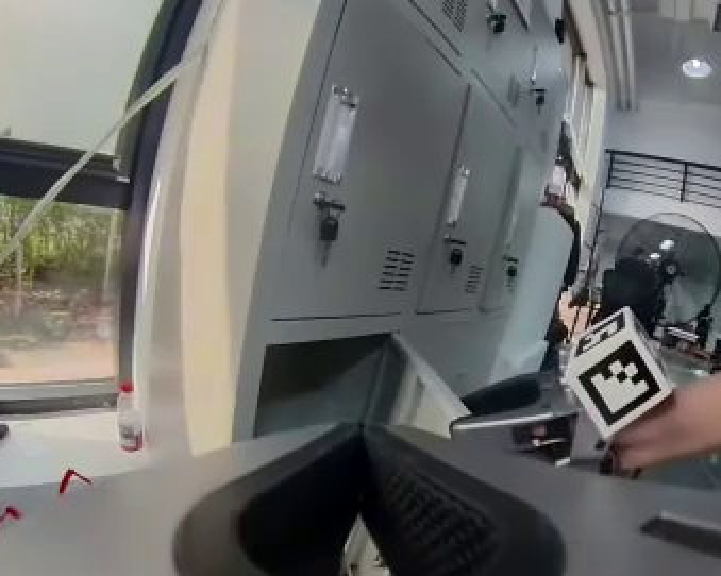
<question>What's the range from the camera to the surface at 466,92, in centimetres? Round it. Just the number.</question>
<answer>49</answer>
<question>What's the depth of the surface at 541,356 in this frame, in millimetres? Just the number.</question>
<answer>1279</answer>
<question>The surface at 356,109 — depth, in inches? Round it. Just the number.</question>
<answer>14</answer>
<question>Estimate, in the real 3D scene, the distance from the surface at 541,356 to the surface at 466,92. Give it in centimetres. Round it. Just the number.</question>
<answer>118</answer>
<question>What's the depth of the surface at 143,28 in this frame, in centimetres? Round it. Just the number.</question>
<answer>64</answer>
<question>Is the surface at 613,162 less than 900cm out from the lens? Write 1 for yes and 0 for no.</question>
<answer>1</answer>
